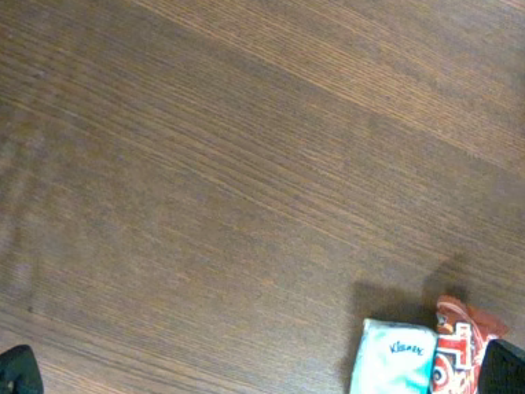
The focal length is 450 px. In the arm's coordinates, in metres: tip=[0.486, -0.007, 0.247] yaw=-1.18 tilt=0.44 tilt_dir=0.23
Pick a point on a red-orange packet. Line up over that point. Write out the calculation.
Red-orange packet: at (469, 327)
Going straight down, the gripper lands at: (237, 247)
Offset right in the image ~ 0.174 m
Offset up in the image ~ -0.058 m
Image right, in the arm's axes = (cos(yaw), sin(yaw)) = (cos(-1.18), sin(-1.18)) = (0.381, -0.925)
Image up, in the arm's axes = (-sin(yaw), cos(yaw)) = (0.925, 0.381)
Move = offset right * image right + offset up * image up = 0.174 * (0.381, -0.925) + (-0.058) * (0.925, 0.381) = (0.013, -0.183) m
Goal = tip + move = (0.486, -0.007) + (0.013, -0.183) = (0.499, -0.190) m
Distance to move = sqrt(0.013**2 + (-0.183)**2) = 0.183 m
Lined up before moving (within 0.02 m)? 0.183 >= 0.02, so no
